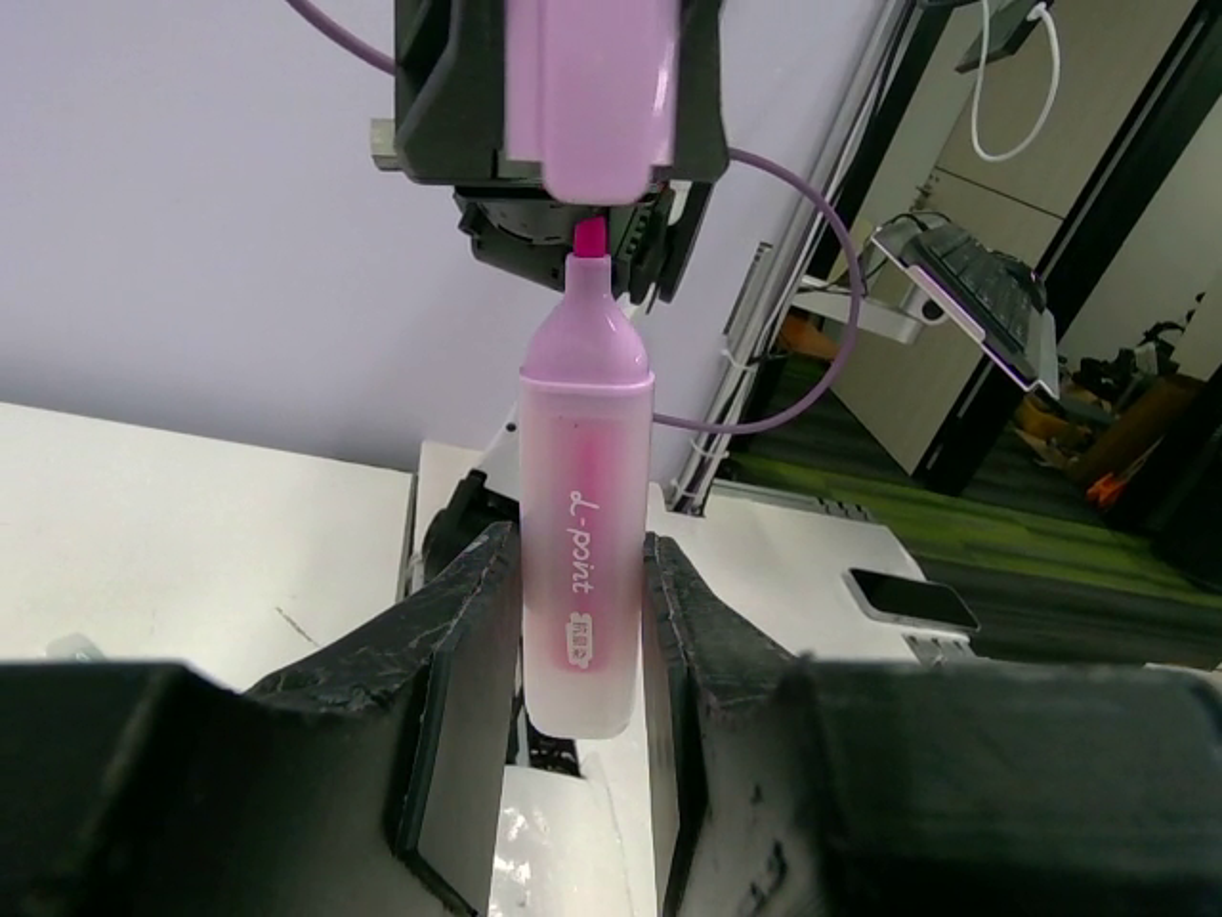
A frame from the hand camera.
open gripper how much for the pink marker? Tell me briefly.
The real width of the pink marker is roughly 2.2 cm.
What's the depth of the pink marker in this frame? Tell me briefly.
The distance from the camera to the pink marker is 12.3 cm.
